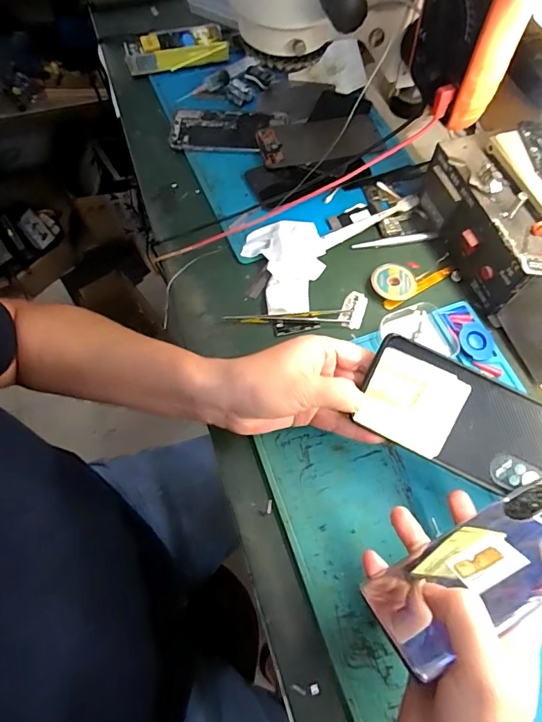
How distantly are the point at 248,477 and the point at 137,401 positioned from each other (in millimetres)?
111

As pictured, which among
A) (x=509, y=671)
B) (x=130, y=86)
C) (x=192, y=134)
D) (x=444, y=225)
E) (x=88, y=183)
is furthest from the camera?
(x=88, y=183)

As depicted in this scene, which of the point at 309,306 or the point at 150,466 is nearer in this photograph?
the point at 309,306

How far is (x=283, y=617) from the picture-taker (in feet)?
1.096

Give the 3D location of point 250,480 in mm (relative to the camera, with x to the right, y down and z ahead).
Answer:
(-16, 99, 371)

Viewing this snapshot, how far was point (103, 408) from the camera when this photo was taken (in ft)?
3.844

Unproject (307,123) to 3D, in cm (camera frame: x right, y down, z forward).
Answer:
(4.8, -31.0, 55.1)

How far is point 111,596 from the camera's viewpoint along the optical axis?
341 mm

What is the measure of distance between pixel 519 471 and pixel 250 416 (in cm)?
20.6

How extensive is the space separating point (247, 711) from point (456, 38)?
0.702m

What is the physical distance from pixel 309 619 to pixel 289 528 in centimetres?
6.3

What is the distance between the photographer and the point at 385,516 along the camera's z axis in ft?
1.175

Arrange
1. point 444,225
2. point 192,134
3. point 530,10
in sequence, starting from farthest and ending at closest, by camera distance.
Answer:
point 192,134
point 444,225
point 530,10

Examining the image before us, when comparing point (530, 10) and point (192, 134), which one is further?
point (192, 134)

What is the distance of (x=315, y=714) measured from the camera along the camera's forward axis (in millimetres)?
311

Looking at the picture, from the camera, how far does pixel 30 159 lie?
1.580m

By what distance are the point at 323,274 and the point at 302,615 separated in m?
0.306

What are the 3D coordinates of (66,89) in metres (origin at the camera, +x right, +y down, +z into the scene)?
(-0.421, -0.564, 0.904)

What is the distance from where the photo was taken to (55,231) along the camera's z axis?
1.307 meters

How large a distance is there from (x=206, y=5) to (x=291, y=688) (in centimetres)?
84.7

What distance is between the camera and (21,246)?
1.270m

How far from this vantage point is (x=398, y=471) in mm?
374

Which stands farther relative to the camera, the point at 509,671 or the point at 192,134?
the point at 192,134
